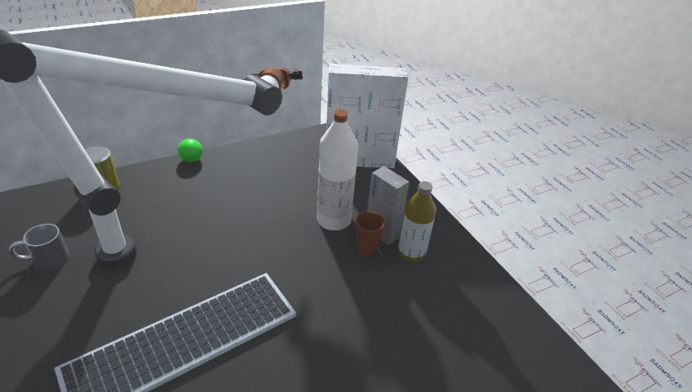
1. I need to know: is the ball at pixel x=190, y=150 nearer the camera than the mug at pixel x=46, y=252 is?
No
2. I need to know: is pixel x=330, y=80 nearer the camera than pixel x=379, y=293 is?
No
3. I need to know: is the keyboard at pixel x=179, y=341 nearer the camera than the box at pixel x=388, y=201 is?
Yes
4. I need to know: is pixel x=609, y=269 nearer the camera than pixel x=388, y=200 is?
No
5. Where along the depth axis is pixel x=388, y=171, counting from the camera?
About 1.163 m
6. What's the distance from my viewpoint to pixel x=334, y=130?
About 1.104 m
